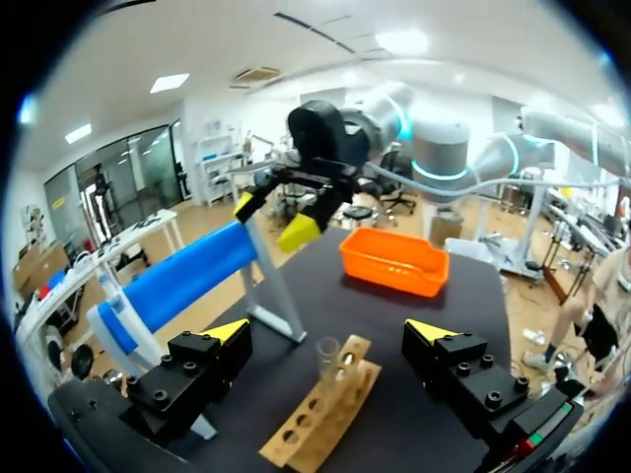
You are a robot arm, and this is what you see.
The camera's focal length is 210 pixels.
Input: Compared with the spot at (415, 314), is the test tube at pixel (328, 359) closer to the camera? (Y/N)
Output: Y
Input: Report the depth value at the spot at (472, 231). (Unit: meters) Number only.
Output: 2.356
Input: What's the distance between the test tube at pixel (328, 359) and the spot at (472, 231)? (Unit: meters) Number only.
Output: 2.982
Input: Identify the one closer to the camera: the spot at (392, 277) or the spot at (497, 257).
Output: spot at (392, 277)
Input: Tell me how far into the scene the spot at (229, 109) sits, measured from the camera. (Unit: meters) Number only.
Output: 3.777
